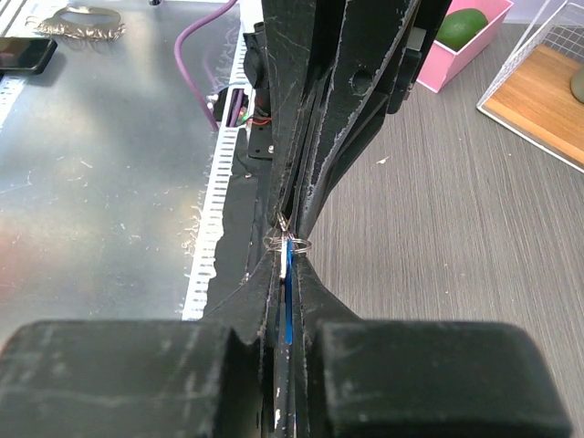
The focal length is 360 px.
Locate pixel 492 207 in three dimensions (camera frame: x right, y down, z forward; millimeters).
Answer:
(267, -15, 477)

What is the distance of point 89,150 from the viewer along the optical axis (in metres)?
0.52

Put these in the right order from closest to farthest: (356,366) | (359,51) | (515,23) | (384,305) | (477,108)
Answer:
(356,366) → (359,51) → (384,305) → (477,108) → (515,23)

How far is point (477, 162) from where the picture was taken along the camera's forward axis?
50.9 cm

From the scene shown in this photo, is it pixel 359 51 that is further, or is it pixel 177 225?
pixel 177 225

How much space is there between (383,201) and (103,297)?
0.37 meters

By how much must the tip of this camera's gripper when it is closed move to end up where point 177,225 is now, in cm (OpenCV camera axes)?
(-14.8, -0.9, 31.5)

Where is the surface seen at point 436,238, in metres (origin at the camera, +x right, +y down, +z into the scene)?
(0.184, 0.026, 0.458)

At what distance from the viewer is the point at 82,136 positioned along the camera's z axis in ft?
1.73

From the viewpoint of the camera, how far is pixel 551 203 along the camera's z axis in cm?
47.9

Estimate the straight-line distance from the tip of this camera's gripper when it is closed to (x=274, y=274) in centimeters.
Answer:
3.1

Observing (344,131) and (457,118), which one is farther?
(457,118)

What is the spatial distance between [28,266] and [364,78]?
485mm

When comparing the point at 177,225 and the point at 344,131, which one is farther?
the point at 177,225

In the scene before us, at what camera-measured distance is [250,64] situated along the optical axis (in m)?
0.45

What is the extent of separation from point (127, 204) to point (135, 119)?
14.7 cm

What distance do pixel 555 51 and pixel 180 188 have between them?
645 millimetres

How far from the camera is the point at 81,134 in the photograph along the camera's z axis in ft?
1.74

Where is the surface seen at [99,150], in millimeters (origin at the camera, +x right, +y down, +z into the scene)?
(-282, -100, 517)

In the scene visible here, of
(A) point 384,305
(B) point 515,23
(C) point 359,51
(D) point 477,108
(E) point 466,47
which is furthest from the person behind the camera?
(B) point 515,23

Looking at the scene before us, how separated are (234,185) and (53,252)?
24.3 cm

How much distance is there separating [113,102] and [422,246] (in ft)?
1.67

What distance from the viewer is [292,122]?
146 mm

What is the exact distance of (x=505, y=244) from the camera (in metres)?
0.45

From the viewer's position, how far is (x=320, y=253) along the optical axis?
0.45 m

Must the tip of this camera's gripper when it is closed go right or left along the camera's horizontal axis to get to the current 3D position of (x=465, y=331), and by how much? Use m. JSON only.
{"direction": "right", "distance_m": 0.019}

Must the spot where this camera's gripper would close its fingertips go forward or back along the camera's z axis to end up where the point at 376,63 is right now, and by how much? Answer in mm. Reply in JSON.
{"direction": "back", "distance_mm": 27}
